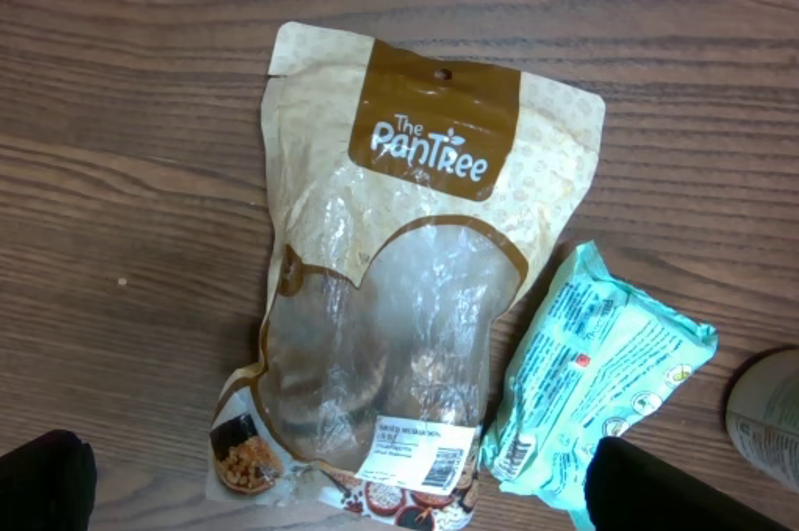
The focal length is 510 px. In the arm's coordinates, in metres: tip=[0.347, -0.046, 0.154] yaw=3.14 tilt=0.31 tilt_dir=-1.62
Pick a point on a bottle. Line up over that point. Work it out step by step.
Bottle: at (777, 416)
Spot straight below the gripper: (326, 320)
Error right in the picture ≈ 0.208 m
Error up in the picture ≈ -0.047 m
Picture right, in the arm's axes = (cos(yaw), sin(yaw)) = (cos(3.14), sin(3.14)) = (-1.000, 0.002)
Picture up, in the arm's axes = (-sin(yaw), cos(yaw)) = (-0.002, -1.000)
Move = error right · picture right + error up · picture up = 0.208 · (-1.000, 0.002) + (-0.047) · (-0.002, -1.000) = (-0.208, 0.047) m
Target = tip + move = (0.347, -0.046) + (-0.208, 0.047) = (0.139, 0.001) m
Length of the move = √((-0.208)² + 0.047²) = 0.213 m
Lined up before the move (within 0.02 m)? 0.213 ≥ 0.02, so no
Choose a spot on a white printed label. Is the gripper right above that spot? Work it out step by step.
White printed label: at (419, 450)
Spot straight below the gripper: (326, 320)
Error right in the picture ≈ 0.042 m
Error up in the picture ≈ -0.061 m
Picture right, in the arm's axes = (cos(yaw), sin(yaw)) = (cos(3.14), sin(3.14)) = (-1.000, 0.002)
Picture up, in the arm's axes = (-sin(yaw), cos(yaw)) = (-0.002, -1.000)
Move = error right · picture right + error up · picture up = 0.042 · (-1.000, 0.002) + (-0.061) · (-0.002, -1.000) = (-0.042, 0.061) m
Target = tip + move = (0.347, -0.046) + (-0.042, 0.061) = (0.305, 0.015) m
Length of the move = √((-0.042)² + 0.061²) = 0.074 m
Lined up (within 0.02 m)? 0.074 ≥ 0.02, so no
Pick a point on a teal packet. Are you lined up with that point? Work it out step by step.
Teal packet: at (610, 350)
Spot straight below the gripper: (326, 320)
Error right in the picture ≈ 0.127 m
Error up in the picture ≈ -0.015 m
Picture right, in the arm's axes = (cos(yaw), sin(yaw)) = (cos(3.14), sin(3.14)) = (-1.000, 0.002)
Picture up, in the arm's axes = (-sin(yaw), cos(yaw)) = (-0.002, -1.000)
Move = error right · picture right + error up · picture up = 0.127 · (-1.000, 0.002) + (-0.015) · (-0.002, -1.000) = (-0.127, 0.015) m
Target = tip + move = (0.347, -0.046) + (-0.127, 0.015) = (0.220, -0.031) m
Length of the move = √((-0.127)² + 0.015²) = 0.128 m
Lined up (within 0.02 m)? 0.128 ≥ 0.02, so no
